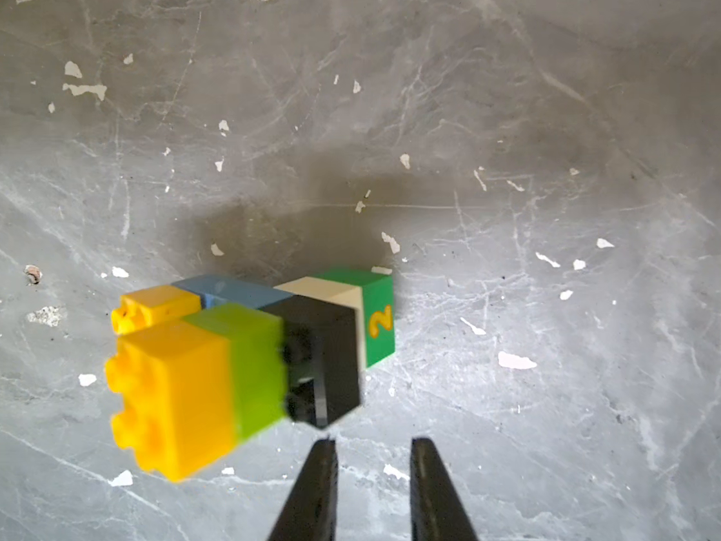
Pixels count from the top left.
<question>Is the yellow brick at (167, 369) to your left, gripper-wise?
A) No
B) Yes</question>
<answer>B)</answer>
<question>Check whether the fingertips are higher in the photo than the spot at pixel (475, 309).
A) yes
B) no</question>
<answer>B)</answer>
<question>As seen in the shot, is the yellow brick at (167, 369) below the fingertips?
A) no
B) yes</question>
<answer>A)</answer>
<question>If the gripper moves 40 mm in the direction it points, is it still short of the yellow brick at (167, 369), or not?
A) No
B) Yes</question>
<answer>A)</answer>
